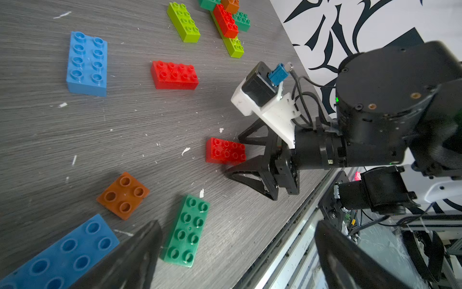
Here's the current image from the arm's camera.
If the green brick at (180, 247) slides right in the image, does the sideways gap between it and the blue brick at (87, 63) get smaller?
No

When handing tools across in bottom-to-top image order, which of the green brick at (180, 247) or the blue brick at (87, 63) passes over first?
The green brick

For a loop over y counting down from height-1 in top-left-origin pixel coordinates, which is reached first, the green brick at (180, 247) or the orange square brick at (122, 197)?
The green brick

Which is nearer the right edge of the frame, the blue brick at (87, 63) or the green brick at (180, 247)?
The green brick

